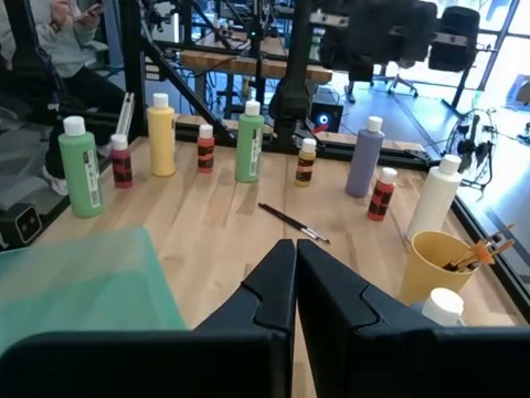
Which way do you tap the green bottle at 77,147, left or right in this view, to close the gap between it and the yellow cup?
=> right
Seen from the camera, which direction should I sweep my arm to get from the green bottle at 77,147 over to the white bottle at 443,180: left or right?
=> right
If the items were listed from top to bottom as they appear in the image, would the yellow bottle at 161,114 come after the yellow cup?
=> no
In photo terms, if a rope tied to the yellow cup is pulled rightwards, does the yellow cup move toward the centre or away from the centre?
=> away from the centre
Cutting away the image from the bottom up, is the yellow bottle at 161,114 gone before the white bottle at 443,180?
=> no
A curtain is raised over the photo from its bottom edge. Which of the yellow cup or the white bottle at 443,180 gets covered first?
=> the yellow cup
